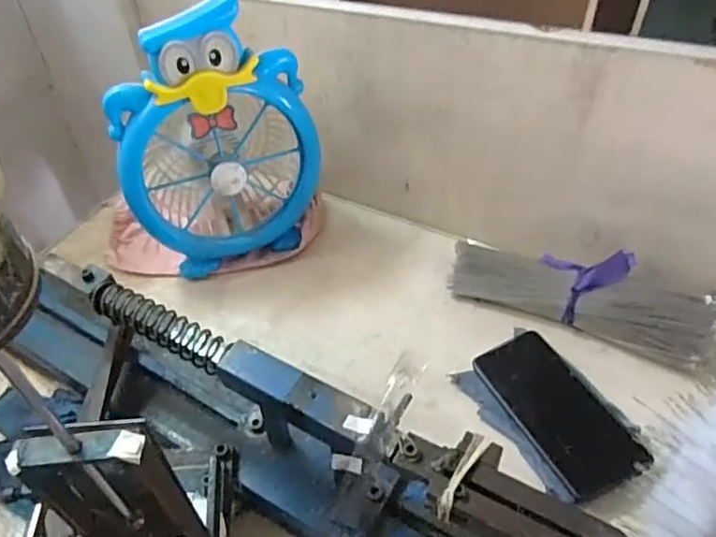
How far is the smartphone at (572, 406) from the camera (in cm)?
53.3
